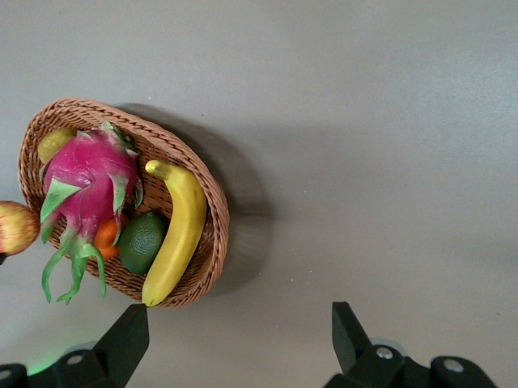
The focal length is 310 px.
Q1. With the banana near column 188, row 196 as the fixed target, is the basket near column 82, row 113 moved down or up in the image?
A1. down

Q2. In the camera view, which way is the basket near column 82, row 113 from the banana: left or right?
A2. left

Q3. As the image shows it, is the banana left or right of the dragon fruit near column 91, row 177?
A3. right

